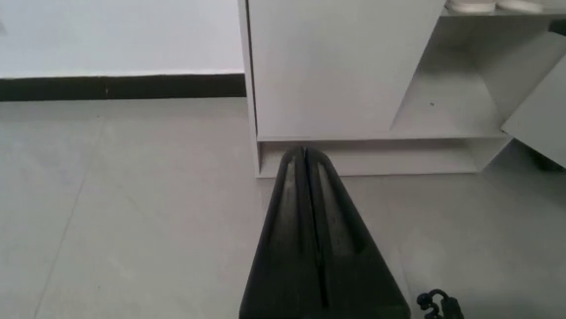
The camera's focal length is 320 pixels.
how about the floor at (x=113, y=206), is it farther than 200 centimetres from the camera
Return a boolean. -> False
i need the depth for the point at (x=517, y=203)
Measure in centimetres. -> 73.2
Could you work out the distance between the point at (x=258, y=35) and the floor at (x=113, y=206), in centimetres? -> 49.3
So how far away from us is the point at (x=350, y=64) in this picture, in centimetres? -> 48.9
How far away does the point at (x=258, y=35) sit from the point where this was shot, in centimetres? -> 43.7
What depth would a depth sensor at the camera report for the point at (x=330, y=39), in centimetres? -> 45.3
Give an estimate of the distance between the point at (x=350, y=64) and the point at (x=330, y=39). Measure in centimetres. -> 5.7
